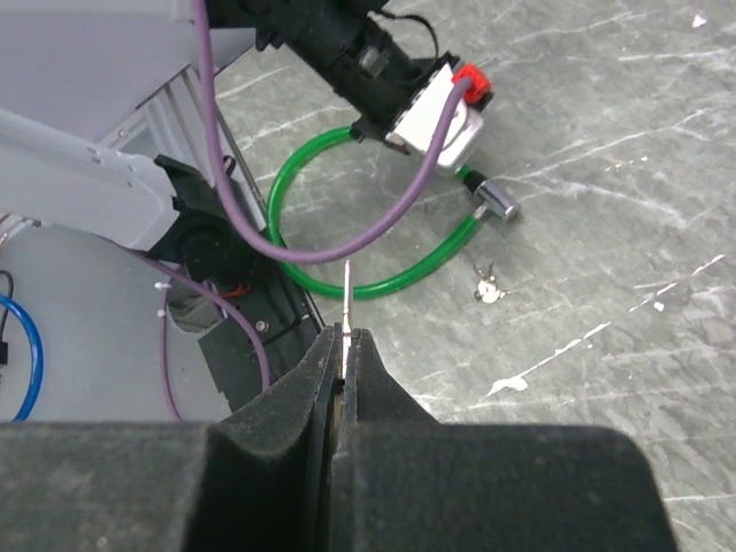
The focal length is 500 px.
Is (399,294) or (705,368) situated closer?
(705,368)

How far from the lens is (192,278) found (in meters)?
0.456

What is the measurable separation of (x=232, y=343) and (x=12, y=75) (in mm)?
395

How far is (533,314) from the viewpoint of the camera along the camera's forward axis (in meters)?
0.426

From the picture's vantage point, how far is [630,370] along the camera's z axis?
390 mm

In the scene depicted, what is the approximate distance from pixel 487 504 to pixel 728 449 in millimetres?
426

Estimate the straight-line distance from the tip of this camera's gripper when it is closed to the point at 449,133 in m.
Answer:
0.208

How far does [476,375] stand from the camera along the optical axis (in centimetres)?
43.1

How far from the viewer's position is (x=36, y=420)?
600 millimetres

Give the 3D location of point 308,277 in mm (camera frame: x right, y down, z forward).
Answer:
(-60, 2, 505)

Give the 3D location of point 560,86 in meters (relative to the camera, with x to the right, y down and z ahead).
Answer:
(0.182, -0.178, 0.467)

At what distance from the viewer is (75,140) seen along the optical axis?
346 mm

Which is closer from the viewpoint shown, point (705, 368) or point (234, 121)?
point (705, 368)

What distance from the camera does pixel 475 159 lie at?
18.92 inches

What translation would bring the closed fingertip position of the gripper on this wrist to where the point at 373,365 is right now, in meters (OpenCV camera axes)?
(0.007, 0.001, -0.040)

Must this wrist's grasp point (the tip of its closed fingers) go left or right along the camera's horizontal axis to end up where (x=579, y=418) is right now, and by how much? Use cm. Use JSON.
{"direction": "right", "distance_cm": 17.3}

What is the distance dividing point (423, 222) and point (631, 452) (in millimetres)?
457

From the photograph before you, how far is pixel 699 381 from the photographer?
1.220ft

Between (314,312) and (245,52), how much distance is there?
355 mm

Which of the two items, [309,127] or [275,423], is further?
[309,127]

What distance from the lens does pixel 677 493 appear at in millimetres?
360

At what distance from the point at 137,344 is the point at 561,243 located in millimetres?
466

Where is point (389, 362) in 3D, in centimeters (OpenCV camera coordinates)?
(2.0, 8.0, 46.2)

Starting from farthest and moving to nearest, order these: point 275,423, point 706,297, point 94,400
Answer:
1. point 94,400
2. point 706,297
3. point 275,423

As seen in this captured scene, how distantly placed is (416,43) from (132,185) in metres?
0.340

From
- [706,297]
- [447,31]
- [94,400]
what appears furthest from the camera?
[94,400]

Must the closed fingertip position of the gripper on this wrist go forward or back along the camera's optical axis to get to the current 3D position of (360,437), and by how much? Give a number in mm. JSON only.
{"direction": "back", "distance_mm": 116}
